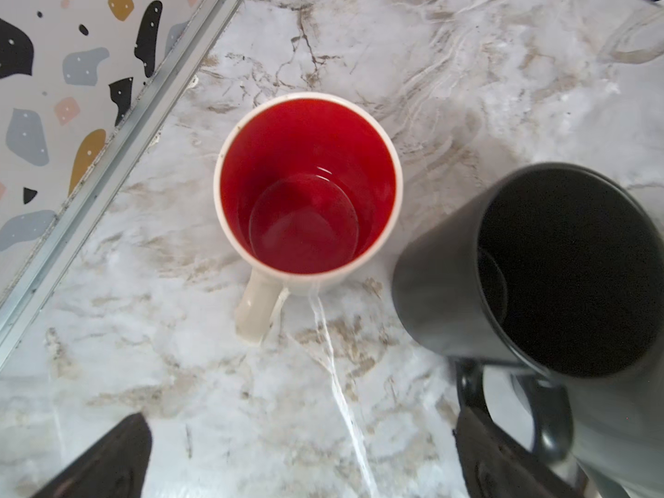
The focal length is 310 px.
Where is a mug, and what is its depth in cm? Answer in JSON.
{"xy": [330, 197], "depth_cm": 21.5}
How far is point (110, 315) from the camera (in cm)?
20.2
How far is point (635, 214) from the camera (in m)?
0.12
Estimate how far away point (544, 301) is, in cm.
17.4
